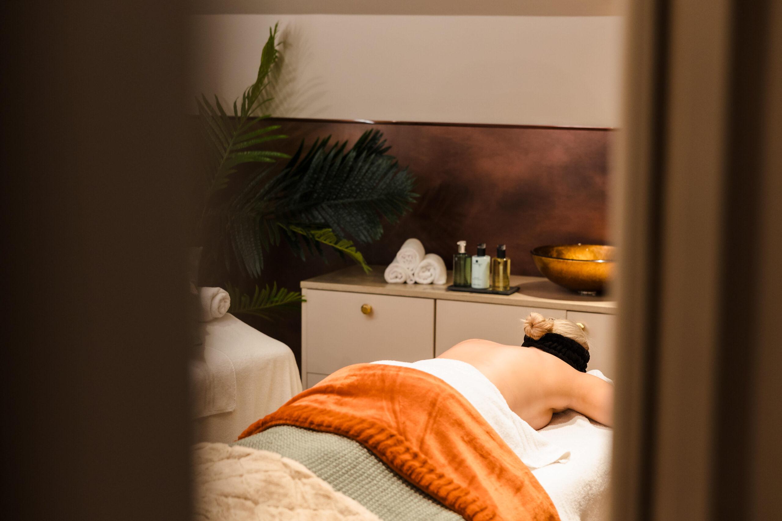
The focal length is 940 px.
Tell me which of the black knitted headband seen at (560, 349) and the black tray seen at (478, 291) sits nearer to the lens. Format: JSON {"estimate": "black knitted headband"}
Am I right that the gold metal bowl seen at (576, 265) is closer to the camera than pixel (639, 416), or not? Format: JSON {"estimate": false}
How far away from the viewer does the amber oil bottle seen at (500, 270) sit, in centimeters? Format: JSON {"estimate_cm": 337.3}
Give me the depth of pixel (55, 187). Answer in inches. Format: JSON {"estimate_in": 52.6}
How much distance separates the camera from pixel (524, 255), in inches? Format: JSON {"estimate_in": 145.8}
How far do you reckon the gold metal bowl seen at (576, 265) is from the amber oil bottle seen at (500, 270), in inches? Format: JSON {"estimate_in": 10.8}
